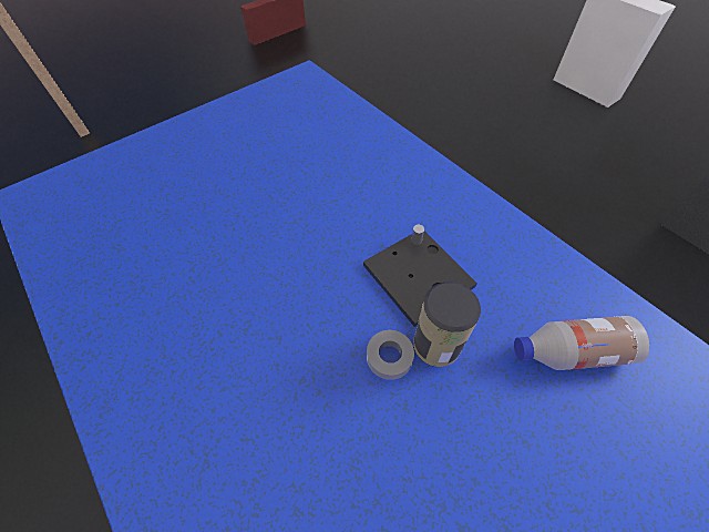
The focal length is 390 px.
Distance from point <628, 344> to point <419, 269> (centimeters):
29
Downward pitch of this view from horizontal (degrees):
56
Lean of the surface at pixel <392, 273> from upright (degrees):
90
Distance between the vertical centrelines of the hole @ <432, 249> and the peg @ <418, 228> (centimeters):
3
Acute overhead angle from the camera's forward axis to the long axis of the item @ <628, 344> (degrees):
87
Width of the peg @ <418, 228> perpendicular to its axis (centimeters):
2
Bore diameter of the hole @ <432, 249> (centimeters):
2
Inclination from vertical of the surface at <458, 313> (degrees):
90
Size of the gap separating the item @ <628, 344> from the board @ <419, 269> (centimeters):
10
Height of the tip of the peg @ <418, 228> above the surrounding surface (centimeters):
3
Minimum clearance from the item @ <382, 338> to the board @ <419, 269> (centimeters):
3
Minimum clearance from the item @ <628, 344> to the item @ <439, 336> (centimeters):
7
